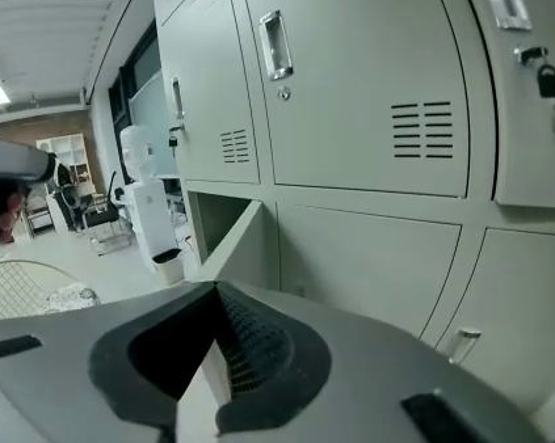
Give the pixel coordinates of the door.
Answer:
[243,233]

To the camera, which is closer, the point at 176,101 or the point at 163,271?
the point at 176,101

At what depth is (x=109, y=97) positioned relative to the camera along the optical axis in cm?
233.6

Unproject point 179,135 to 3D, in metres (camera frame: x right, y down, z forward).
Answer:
(-0.247, -0.221, 0.431)

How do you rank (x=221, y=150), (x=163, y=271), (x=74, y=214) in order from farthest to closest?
(x=74, y=214) → (x=163, y=271) → (x=221, y=150)

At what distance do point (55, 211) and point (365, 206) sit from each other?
484.4 centimetres

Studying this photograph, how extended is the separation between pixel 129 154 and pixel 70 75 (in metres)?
2.93

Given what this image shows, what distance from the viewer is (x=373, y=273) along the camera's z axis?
0.29 m

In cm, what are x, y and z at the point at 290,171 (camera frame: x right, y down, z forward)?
(2.2, -7.8, 30.7)

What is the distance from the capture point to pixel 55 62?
3.541 feet

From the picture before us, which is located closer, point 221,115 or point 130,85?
point 221,115

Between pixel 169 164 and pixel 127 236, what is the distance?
1.33 metres

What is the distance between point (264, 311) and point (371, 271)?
254 millimetres

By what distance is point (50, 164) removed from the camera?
0.260ft

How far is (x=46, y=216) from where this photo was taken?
2.29 m

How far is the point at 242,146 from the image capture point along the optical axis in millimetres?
338

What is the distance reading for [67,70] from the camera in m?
1.39

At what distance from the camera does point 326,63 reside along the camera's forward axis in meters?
0.21
